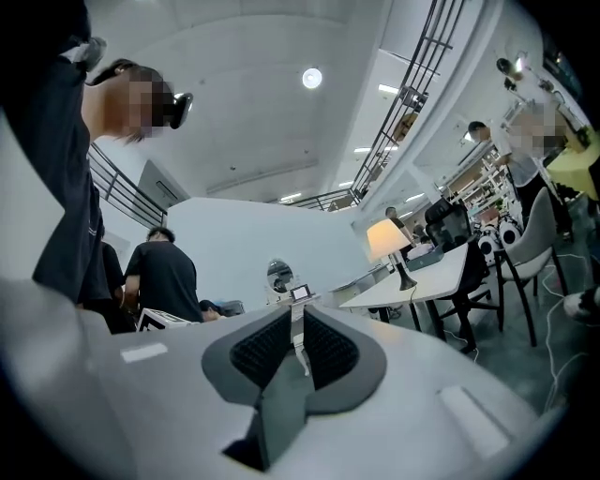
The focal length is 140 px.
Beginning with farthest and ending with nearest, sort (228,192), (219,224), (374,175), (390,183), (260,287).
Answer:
(228,192), (374,175), (390,183), (219,224), (260,287)

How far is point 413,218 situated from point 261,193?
6851 mm

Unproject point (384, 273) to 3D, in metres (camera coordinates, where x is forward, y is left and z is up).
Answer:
(2.077, -1.443, -0.598)

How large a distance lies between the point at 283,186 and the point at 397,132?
4.785m

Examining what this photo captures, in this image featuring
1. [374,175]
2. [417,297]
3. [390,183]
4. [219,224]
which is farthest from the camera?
[374,175]

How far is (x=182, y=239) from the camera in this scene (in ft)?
8.140

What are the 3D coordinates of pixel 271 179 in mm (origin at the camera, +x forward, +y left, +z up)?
(5783, 1093, 2461)

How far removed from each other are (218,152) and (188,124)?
135.8 centimetres

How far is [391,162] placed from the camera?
3.005m

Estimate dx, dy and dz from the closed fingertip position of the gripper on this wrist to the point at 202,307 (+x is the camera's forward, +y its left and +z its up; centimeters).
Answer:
(115.3, 99.2, -69.4)

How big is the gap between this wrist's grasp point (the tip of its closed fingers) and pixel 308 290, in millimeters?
2292

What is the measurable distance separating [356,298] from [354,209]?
4.477 m

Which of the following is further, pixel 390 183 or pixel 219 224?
pixel 390 183

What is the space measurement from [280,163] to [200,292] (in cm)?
513.8

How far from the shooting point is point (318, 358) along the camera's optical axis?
7.5cm

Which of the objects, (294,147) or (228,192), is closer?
(294,147)

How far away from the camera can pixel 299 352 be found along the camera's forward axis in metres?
1.345

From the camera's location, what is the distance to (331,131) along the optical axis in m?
4.279

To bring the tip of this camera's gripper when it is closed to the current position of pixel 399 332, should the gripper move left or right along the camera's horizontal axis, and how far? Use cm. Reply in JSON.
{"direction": "right", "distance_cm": 5.8}

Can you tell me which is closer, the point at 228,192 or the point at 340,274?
the point at 340,274

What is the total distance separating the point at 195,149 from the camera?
356.2cm

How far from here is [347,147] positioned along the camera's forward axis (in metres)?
4.742

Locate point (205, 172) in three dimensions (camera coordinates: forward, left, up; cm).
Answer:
(449.3, 339.4, 242.1)

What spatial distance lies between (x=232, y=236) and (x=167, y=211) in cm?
213.0

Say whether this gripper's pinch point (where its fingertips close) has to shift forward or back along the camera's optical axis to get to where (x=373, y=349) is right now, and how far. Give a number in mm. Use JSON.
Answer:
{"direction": "back", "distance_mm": 59}

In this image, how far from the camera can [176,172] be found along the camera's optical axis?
3.631 meters

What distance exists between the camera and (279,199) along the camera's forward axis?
6.541m
